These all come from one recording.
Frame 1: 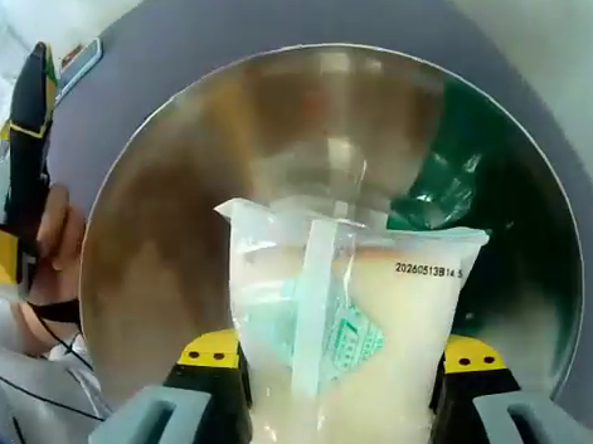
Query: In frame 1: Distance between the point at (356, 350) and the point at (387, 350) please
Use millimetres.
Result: 10
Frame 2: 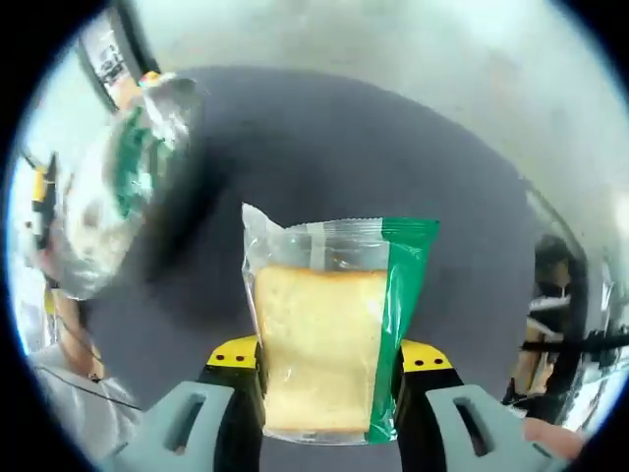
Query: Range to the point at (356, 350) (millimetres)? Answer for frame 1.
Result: 77
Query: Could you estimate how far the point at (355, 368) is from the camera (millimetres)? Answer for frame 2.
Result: 78
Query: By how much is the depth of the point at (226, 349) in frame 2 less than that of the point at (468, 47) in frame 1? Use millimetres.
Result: 116
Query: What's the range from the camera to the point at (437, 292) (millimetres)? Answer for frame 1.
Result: 74
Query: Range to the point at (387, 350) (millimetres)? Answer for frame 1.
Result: 74
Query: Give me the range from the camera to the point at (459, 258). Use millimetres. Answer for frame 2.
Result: 229
